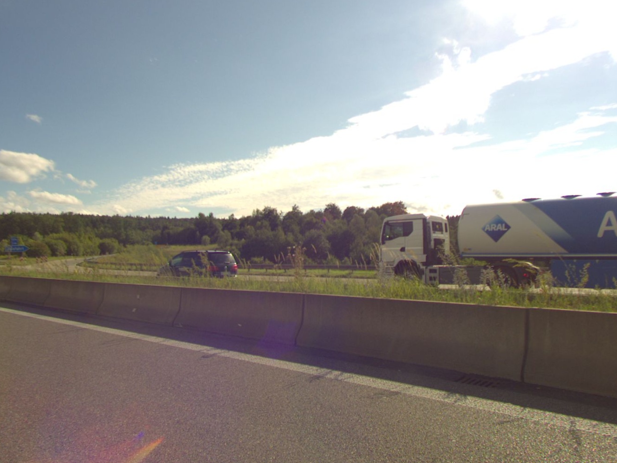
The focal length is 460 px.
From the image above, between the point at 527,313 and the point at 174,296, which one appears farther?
the point at 174,296

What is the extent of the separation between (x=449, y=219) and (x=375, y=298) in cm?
1164

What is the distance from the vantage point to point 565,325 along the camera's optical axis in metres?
5.44

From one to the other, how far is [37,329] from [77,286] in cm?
362

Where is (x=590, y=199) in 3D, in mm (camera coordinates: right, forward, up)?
(9052, 15371, 1000)

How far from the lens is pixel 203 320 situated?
929 cm

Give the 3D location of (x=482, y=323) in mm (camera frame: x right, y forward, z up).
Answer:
(2196, 5940, -1134)

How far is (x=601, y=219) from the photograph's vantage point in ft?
48.4

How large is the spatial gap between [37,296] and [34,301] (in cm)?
18

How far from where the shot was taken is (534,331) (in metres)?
5.57

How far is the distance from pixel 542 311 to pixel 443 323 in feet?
3.99

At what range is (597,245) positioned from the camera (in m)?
14.8

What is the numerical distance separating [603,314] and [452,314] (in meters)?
1.69

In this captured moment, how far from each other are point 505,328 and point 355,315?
86.4 inches

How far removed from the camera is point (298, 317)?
7.83 metres

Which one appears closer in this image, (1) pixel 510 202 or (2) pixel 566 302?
(2) pixel 566 302

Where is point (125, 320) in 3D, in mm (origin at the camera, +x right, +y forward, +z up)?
(-4463, 11085, -2096)

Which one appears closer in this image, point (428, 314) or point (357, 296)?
point (428, 314)

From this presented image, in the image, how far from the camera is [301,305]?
786 centimetres

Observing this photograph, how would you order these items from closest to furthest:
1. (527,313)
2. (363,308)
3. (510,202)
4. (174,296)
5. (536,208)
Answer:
(527,313), (363,308), (174,296), (536,208), (510,202)

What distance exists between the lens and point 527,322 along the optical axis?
5.65m

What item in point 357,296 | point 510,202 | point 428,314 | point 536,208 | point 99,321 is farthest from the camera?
point 510,202

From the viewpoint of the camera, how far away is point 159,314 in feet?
33.7
